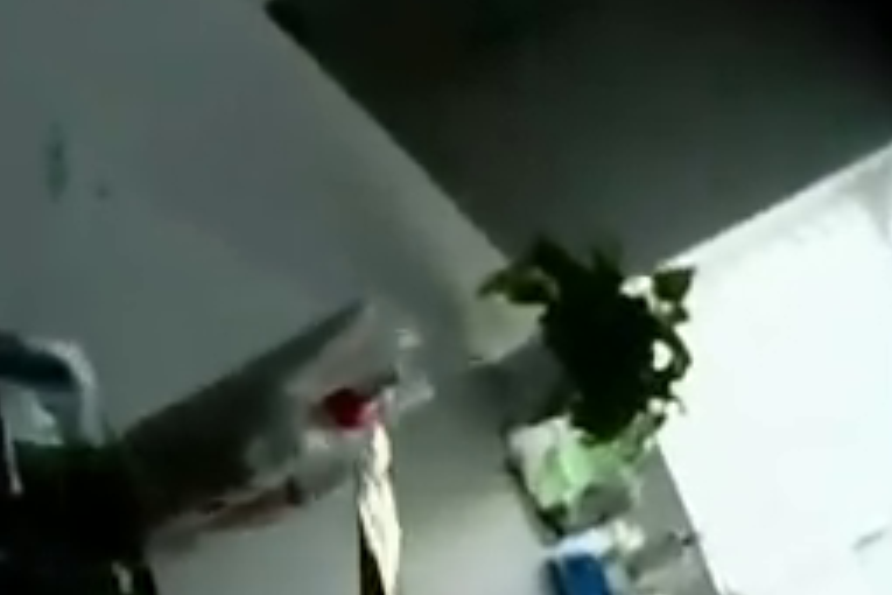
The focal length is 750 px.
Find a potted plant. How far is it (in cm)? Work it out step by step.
Position in the image: (617, 323)
Edge pixels: (569, 417), (599, 251)
Apparent size = √((599 − 569)² + (417 − 251)²) = 169 px
Physical size ≈ 27.3 cm
Depth = focal length × physical size / apparent size = 750 × 27.3 / 169 = 121.2 cm
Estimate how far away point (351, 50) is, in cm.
340.5
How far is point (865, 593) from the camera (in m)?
2.045
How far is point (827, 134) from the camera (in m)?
2.452
